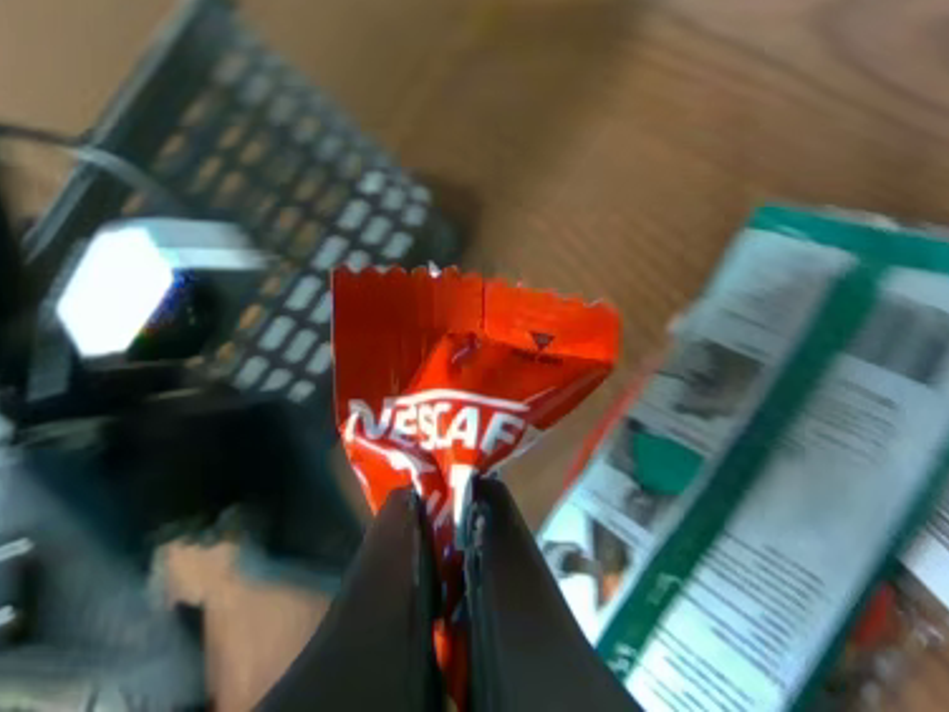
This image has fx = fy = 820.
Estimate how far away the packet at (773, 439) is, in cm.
33.8
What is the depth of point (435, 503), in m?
0.09
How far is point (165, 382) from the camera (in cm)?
28.9
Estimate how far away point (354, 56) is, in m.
0.93
